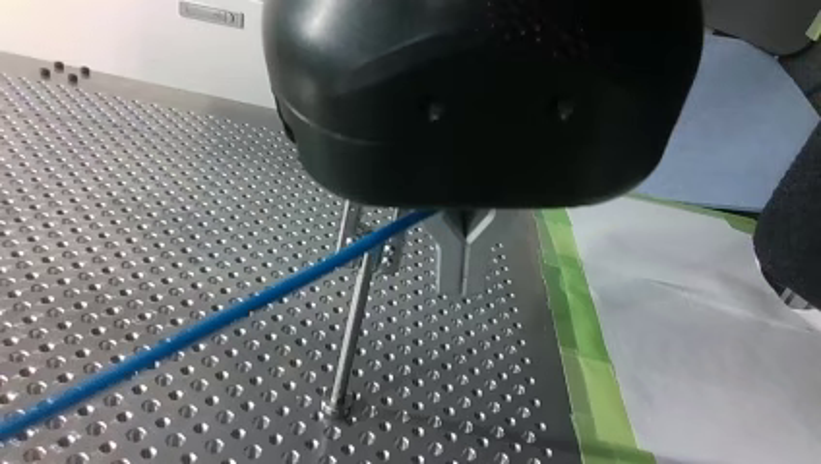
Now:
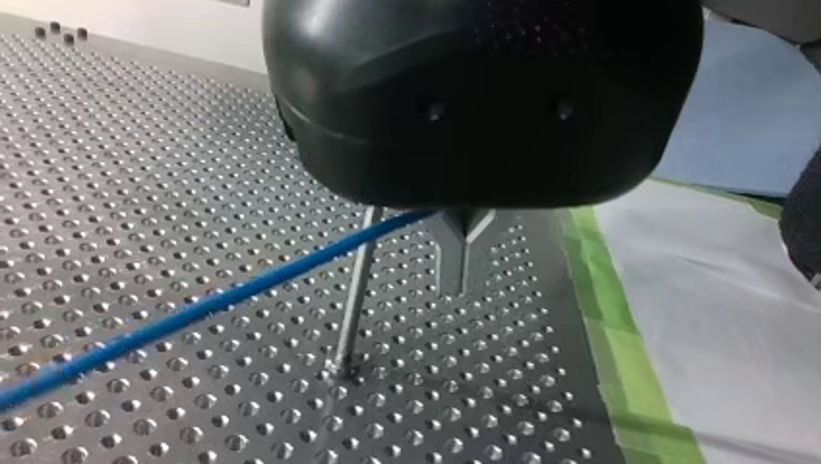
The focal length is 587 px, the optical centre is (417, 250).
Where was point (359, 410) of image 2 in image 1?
[351, 449]
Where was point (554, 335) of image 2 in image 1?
[531, 366]
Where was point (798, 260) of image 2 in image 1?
[770, 274]
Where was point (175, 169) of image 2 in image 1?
[179, 213]
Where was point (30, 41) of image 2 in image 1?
[35, 83]
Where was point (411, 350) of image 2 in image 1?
[399, 388]
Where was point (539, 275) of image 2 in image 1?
[519, 306]
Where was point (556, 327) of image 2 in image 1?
[533, 358]
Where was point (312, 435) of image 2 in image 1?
out of view
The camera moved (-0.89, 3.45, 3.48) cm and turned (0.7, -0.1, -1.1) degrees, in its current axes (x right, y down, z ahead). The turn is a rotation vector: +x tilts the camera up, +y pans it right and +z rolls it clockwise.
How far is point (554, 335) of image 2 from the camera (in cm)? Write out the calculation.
Same point in image 1: (531, 366)
Lens distortion: small
Without the rotation = (531, 366) rotated by (-0.7, 0.1, 1.1) degrees = (530, 376)
Parallax in y = 376 - 335 = 41 px
Pixels from centre = 376 - 250 = 126 px
Depth = (focal length * move down - pixels from centre * move ahead) / parallax = (587 * 3.45 - 126 * 3.48) / 41 = (2025.15 - 438.48) / 41 = 1586.67 / 41 = 38.7 cm
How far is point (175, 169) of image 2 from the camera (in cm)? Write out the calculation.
Same point in image 1: (179, 213)
Lens distortion: small
Without the rotation = (179, 213) rotated by (-0.7, 0.1, 1.1) degrees = (181, 216)
Parallax in y = 216 - 169 = 47 px
Pixels from centre = 216 - 250 = -34 px
Depth = (focal length * move down - pixels from centre * move ahead) / parallax = (587 * 3.45 - (-34) * 3.48) / 47 = (2025.15 - (-118.32)) / 47 = 2143.47 / 47 = 45.6 cm
